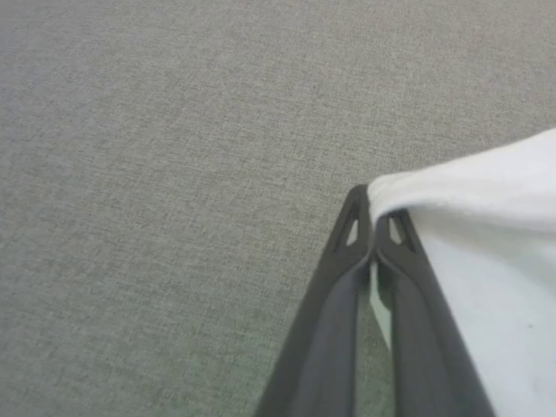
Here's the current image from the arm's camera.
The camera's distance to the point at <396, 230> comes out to 0.092 m.
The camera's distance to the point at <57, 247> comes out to 0.167 m.
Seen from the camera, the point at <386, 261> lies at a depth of 0.081 m.
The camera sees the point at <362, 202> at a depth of 0.097 m.
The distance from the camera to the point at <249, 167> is 0.178 m.
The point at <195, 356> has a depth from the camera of 0.140 m.
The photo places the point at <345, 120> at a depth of 0.187 m.
